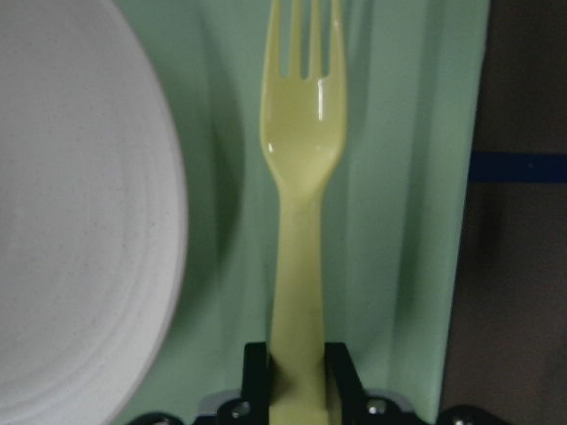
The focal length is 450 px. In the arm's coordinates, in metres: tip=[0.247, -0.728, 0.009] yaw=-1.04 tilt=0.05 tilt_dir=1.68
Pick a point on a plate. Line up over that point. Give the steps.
Plate: at (68, 193)
Where the gripper would land: (295, 372)
Error right in the image ≈ -0.077 m
Error up in the image ≈ 0.065 m
Image right, in the arm's axes = (cos(yaw), sin(yaw)) = (cos(-1.04), sin(-1.04)) = (0.506, -0.862)
Image up, in the arm's axes = (-sin(yaw), cos(yaw)) = (0.862, 0.506)
Move = error right × image right + error up × image up = -0.077 × (0.506, -0.862) + 0.065 × (0.862, 0.506) = (0.017, 0.099) m
Target = tip + move = (0.247, -0.728) + (0.017, 0.099) = (0.264, -0.629) m
Length of the move = √(0.017² + 0.099²) = 0.100 m
Lined up before the move (within 0.02 m)? 0.100 ≥ 0.02, so no
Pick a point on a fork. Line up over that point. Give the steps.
Fork: at (303, 106)
Where the gripper would land: (295, 372)
Error right in the image ≈ 0.003 m
Error up in the image ≈ 0.091 m
Image right, in the arm's axes = (cos(yaw), sin(yaw)) = (cos(-1.04), sin(-1.04)) = (0.506, -0.862)
Image up, in the arm's axes = (-sin(yaw), cos(yaw)) = (0.862, 0.506)
Move = error right × image right + error up × image up = 0.003 × (0.506, -0.862) + 0.091 × (0.862, 0.506) = (0.080, 0.043) m
Target = tip + move = (0.247, -0.728) + (0.080, 0.043) = (0.327, -0.685) m
Length of the move = √(0.080² + 0.043²) = 0.091 m
Lined up before the move (within 0.02 m)? 0.091 ≥ 0.02, so no
